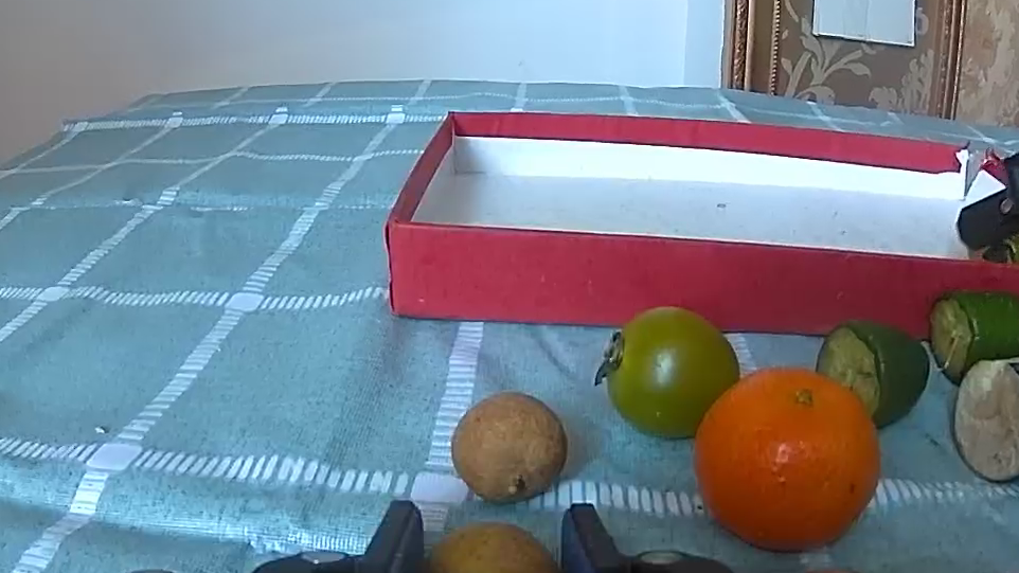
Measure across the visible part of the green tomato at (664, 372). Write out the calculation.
Real size ~ 3.4 cm
Opposite edges: (626, 422), (705, 320)
Size in the image = sqrt((705 - 626)**2 + (422 - 320)**2) = 129 px
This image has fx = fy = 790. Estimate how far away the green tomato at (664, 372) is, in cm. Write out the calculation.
Distance from the camera = focal length * real size / size in the image = 790 * 3.4 / 129 = 20.8 cm
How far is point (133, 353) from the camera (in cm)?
25.4
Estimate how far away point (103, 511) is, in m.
0.178
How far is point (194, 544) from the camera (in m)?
0.170
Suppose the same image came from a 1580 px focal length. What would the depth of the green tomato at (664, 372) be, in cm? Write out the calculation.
Distance from the camera = focal length * real size / size in the image = 1580 * 3.4 / 129 = 41.6 cm
